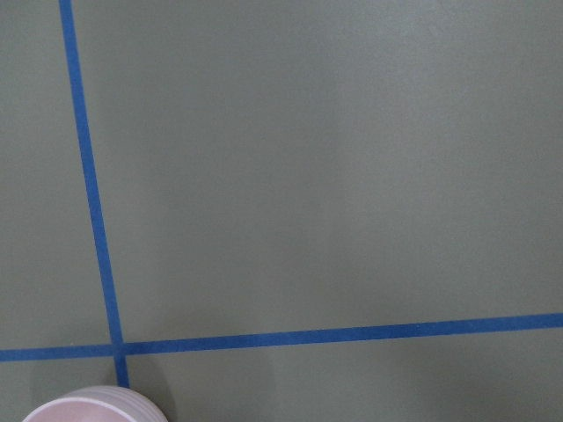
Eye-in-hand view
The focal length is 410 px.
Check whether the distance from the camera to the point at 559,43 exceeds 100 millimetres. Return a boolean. True
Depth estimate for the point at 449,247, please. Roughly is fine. 282 millimetres
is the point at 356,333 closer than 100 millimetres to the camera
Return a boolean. False
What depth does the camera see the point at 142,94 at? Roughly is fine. 304 millimetres
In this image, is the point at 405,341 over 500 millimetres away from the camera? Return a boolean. False
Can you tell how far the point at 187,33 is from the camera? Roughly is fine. 296 millimetres
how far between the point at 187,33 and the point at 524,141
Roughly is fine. 246 millimetres
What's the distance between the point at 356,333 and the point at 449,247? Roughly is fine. 90 millimetres
